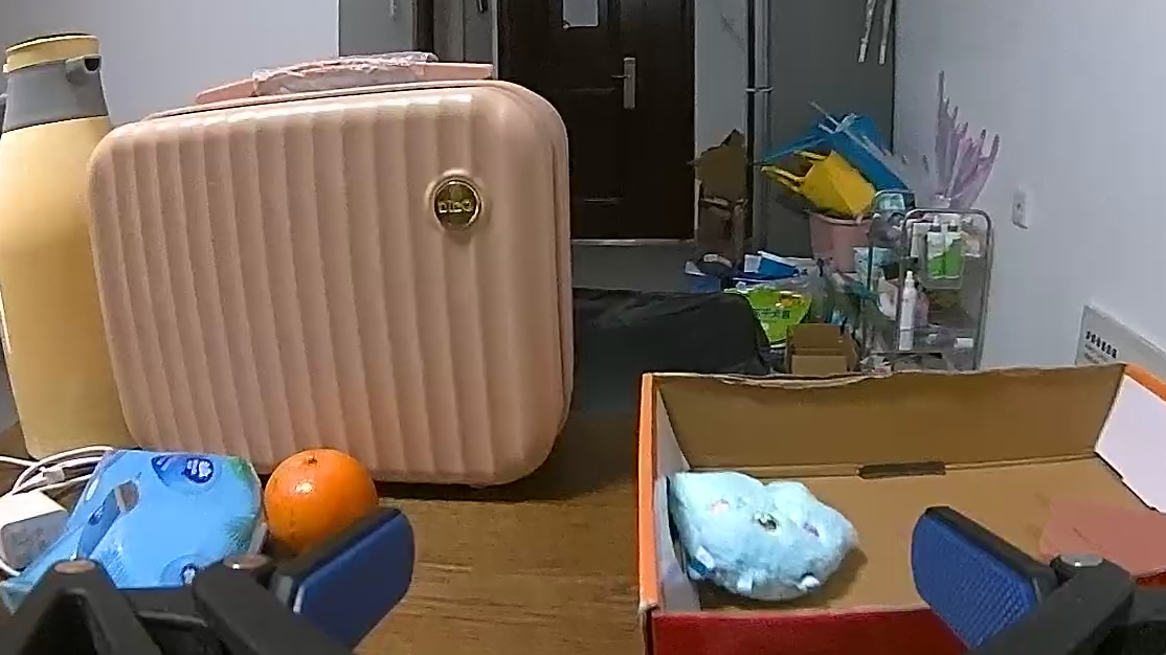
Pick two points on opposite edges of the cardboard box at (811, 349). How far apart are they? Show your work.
Physical size ≈ 19.7 cm
Opposite edges: (787, 349), (854, 349)
Apparent size = 854 − 787 = 67 px
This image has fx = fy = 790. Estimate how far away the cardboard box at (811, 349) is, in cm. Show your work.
Depth = focal length × physical size / apparent size = 790 × 19.7 / 67 = 232.3 cm
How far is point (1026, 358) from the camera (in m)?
1.738
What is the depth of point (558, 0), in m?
4.445
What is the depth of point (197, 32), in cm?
234.0
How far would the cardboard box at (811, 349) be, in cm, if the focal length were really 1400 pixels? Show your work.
Depth = focal length × physical size / apparent size = 1400 × 19.7 / 67 = 411.6 cm
